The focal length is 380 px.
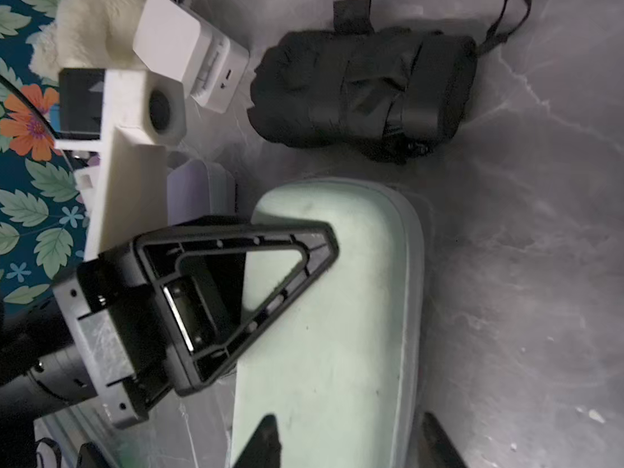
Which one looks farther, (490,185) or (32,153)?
(32,153)

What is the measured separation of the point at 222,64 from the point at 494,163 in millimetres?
265

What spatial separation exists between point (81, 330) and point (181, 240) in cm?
4.6

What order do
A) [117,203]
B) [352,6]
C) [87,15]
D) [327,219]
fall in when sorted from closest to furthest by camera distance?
[327,219] < [117,203] < [352,6] < [87,15]

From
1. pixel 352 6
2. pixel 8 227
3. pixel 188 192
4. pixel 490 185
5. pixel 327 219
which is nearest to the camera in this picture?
pixel 327 219

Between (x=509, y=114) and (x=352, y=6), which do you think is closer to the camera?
(x=509, y=114)

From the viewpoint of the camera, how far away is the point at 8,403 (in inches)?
7.54

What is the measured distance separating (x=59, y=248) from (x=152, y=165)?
1.843ft

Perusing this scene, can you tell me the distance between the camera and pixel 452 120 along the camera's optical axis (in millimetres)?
192

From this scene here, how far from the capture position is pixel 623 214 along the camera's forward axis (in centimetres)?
16.0

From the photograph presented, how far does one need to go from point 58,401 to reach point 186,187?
0.593ft

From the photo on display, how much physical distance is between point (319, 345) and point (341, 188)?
6.3cm

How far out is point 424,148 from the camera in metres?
0.208

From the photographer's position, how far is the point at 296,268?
0.521 feet

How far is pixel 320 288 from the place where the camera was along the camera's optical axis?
161 millimetres

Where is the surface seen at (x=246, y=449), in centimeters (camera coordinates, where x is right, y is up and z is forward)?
(-1.4, -4.4, 8.6)

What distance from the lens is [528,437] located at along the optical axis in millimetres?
179

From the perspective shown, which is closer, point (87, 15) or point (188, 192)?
point (188, 192)

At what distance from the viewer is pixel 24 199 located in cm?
60.4

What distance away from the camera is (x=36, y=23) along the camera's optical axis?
0.570 metres

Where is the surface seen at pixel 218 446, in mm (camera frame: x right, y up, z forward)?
(-79, -171, 338)

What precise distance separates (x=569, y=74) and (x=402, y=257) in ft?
0.414

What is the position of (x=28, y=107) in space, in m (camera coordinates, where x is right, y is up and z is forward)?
(-0.418, 0.176, 0.583)
